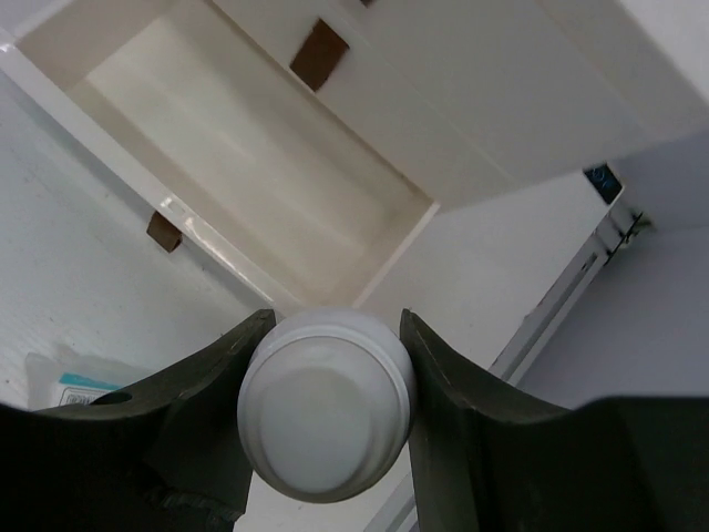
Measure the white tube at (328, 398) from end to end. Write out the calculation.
Actual size ≈ 4.4 cm
Edges: (295, 499), (357, 313)
Size in the image = √((357 − 295)² + (499 − 313)²) = 196 px
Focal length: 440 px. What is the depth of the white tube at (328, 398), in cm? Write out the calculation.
Depth = focal length × actual size ÷ size in the image = 440 × 4.4 ÷ 196 = 9.9 cm
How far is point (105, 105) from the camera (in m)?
0.30
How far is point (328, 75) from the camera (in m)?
0.23
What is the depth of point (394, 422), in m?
0.10
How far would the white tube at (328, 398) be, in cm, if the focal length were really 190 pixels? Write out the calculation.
Depth = focal length × actual size ÷ size in the image = 190 × 4.4 ÷ 196 = 4.3 cm
